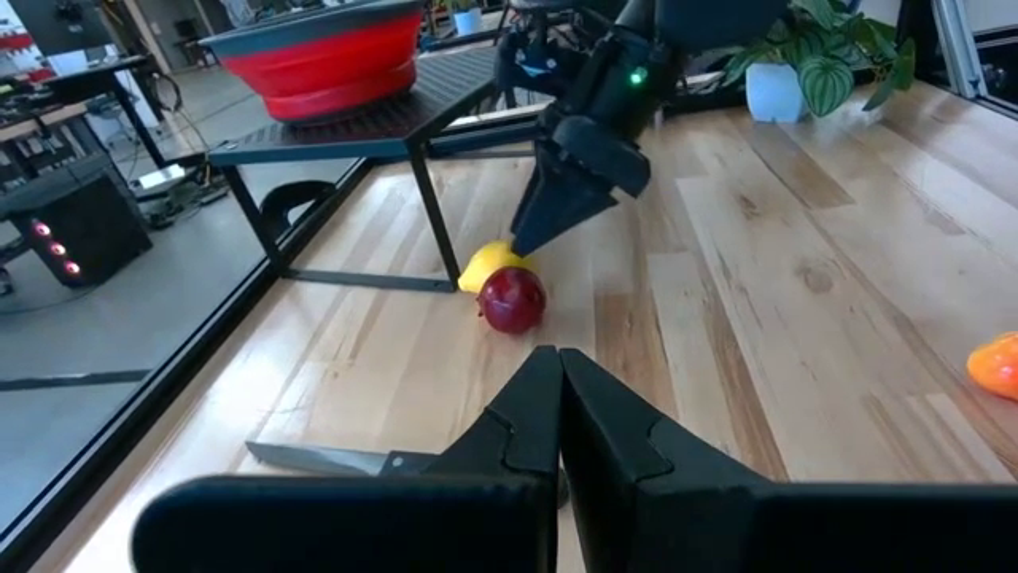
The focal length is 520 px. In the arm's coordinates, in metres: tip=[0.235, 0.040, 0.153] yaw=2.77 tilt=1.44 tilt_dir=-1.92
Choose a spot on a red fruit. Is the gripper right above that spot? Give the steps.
Red fruit: pixel (511, 300)
Spot straight below the gripper: below the image
Gap right in the image: about -0.033 m
Gap up in the image: about 0.225 m
Image right, in the arm's axes = (cos(yaw), sin(yaw)) = (cos(2.77), sin(2.77)) = (-0.932, 0.363)
Image up, in the arm's axes = (-sin(yaw), cos(yaw)) = (-0.363, -0.932)
Move = gap right * image right + gap up * image up = -0.033 * (-0.932, 0.363) + 0.225 * (-0.363, -0.932) = (-0.051, -0.222) m
Target = tip + move = (0.235, 0.040) + (-0.051, -0.222) = (0.184, -0.182) m
Distance to move = sqrt((-0.051)^2 + (-0.222)^2) = 0.228 m
Lined up (within 0.02 m)? 0.228 >= 0.02, so no
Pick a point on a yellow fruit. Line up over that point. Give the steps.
Yellow fruit: pixel (493, 257)
Spot straight below the gripper: below the image
Gap right in the image: about -0.045 m
Gap up in the image: about 0.284 m
Image right, in the arm's axes = (cos(yaw), sin(yaw)) = (cos(2.77), sin(2.77)) = (-0.932, 0.363)
Image up, in the arm's axes = (-sin(yaw), cos(yaw)) = (-0.363, -0.932)
Move = gap right * image right + gap up * image up = -0.045 * (-0.932, 0.363) + 0.284 * (-0.363, -0.932) = (-0.061, -0.281) m
Target = tip + move = (0.235, 0.040) + (-0.061, -0.281) = (0.174, -0.241) m
Distance to move = sqrt((-0.061)^2 + (-0.281)^2) = 0.288 m
Lined up already (within 0.02 m)? 0.288 >= 0.02, so no
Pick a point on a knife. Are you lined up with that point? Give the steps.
Knife: pixel (306, 459)
Spot straight below the gripper: below the image
Gap right in the image: about -0.168 m
Gap up in the image: about 0.139 m
Image right, in the arm's axes = (cos(yaw), sin(yaw)) = (cos(2.77), sin(2.77)) = (-0.932, 0.363)
Image up, in the arm's axes = (-sin(yaw), cos(yaw)) = (-0.363, -0.932)
Move = gap right * image right + gap up * image up = -0.168 * (-0.932, 0.363) + 0.139 * (-0.363, -0.932) = (0.106, -0.191) m
Target = tip + move = (0.235, 0.040) + (0.106, -0.191) = (0.341, -0.151) m
Distance to move = sqrt(0.106^2 + (-0.191)^2) = 0.218 m
Lined up (within 0.02 m)? 0.218 >= 0.02, so no
